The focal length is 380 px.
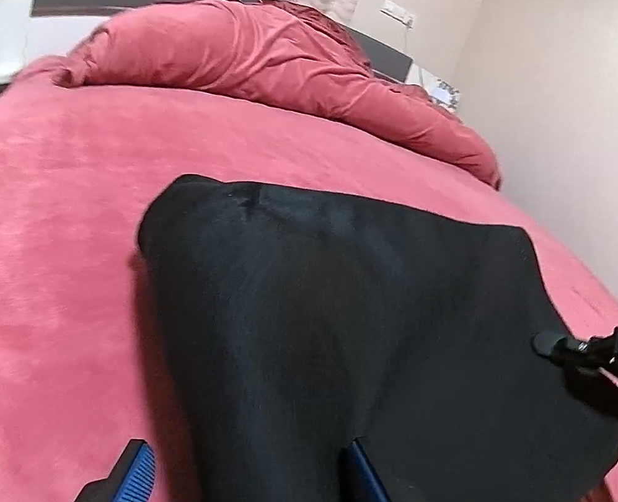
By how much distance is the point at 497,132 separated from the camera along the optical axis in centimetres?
208.1

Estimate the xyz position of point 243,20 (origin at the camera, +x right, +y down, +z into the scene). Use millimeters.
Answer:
(-148, -669, 926)

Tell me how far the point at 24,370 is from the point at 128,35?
86.4 centimetres

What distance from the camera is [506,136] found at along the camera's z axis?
2.021 meters

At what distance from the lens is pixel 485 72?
6.849 feet

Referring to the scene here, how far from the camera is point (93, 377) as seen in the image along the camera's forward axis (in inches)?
6.20

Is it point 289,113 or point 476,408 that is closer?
point 476,408

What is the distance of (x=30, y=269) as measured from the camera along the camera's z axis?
202 mm

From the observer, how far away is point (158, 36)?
75.6 cm

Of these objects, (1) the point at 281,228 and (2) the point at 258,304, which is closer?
(2) the point at 258,304

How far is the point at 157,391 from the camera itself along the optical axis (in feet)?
0.541

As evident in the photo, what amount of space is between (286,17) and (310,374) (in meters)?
1.246

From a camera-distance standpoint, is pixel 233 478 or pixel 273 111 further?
pixel 273 111

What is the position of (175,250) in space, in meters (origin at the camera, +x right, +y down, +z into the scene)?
(-0.060, -0.001, 0.165)

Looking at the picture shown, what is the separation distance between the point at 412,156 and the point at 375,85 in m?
0.268

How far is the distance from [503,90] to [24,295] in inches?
99.55

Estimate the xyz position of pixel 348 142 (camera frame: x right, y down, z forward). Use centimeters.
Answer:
(9.7, -25.6, 85.8)

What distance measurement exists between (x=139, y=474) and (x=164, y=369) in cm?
9.9

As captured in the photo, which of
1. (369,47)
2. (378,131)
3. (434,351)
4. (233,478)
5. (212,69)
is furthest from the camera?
(369,47)

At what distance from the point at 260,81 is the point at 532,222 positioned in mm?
971

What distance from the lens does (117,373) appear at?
0.165 m

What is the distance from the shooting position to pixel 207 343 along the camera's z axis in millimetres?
126

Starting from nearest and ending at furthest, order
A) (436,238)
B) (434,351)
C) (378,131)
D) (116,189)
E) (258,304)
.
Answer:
(258,304) < (434,351) < (436,238) < (116,189) < (378,131)
